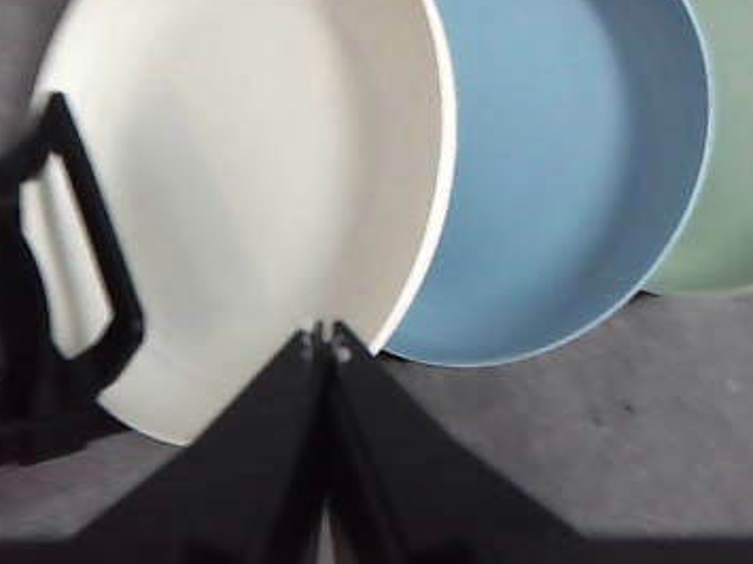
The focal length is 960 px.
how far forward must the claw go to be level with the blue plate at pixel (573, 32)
That'd be 0.294 m.
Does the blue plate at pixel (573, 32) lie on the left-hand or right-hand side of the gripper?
Hmm, right.
